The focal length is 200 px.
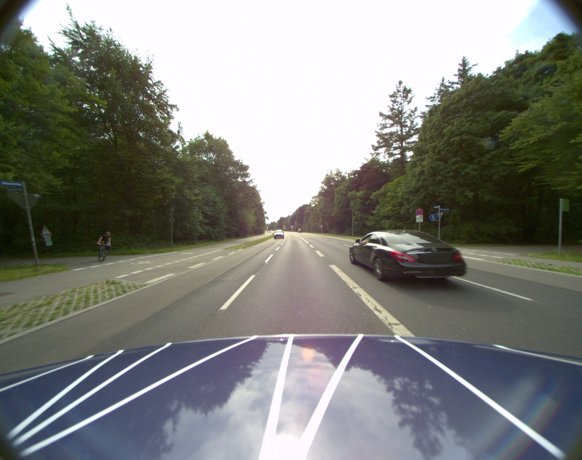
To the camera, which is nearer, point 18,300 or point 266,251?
point 18,300

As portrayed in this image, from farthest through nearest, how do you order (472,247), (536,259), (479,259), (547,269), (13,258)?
1. (13,258)
2. (536,259)
3. (547,269)
4. (472,247)
5. (479,259)

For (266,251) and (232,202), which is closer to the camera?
(266,251)

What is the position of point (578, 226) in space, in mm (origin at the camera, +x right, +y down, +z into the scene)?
(39496, -755, 28190)

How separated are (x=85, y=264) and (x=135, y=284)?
7313mm

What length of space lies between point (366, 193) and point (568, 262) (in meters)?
27.5

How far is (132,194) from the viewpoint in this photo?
74.7 feet

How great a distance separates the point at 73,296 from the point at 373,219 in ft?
105

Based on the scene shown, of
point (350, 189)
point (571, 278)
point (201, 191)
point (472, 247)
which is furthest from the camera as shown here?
point (350, 189)

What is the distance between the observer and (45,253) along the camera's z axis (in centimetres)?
1540

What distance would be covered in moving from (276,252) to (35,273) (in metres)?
11.7

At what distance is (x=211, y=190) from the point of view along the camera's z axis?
29.9 metres

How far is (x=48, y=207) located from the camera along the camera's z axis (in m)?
14.7

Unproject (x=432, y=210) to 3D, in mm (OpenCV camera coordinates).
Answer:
(14148, -2229, 20586)

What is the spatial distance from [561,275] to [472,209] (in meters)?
17.5

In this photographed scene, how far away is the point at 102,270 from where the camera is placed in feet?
30.4

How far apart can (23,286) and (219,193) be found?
3008cm

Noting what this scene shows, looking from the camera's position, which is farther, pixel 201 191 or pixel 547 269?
pixel 201 191

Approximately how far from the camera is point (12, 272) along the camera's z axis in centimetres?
881

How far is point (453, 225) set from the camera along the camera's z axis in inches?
786

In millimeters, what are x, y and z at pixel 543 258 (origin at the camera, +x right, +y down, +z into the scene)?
(12703, 1325, 10335)

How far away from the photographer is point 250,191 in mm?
39063

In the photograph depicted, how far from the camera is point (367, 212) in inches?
1373
